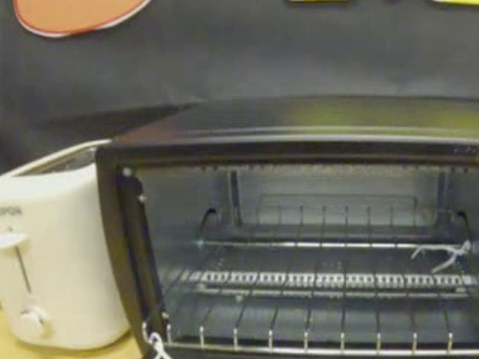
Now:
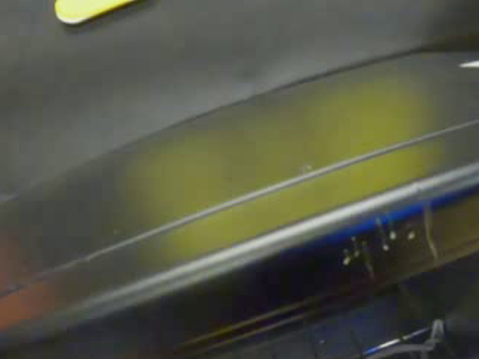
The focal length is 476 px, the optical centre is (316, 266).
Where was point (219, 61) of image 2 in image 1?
[384, 64]
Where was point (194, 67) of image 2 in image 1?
[365, 62]
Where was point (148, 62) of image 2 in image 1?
[335, 48]
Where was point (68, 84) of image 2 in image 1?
[272, 43]
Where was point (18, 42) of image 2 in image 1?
out of view
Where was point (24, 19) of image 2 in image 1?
out of view
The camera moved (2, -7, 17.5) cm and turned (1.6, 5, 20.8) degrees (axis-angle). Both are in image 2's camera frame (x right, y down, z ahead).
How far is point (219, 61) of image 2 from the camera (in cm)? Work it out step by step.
In image 1: (384, 64)
Lens distortion: too large to triangulate
Depth ≈ 40.8 cm
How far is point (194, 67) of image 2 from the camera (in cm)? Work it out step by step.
In image 1: (365, 62)
Lens distortion: too large to triangulate
Depth ≈ 40.5 cm
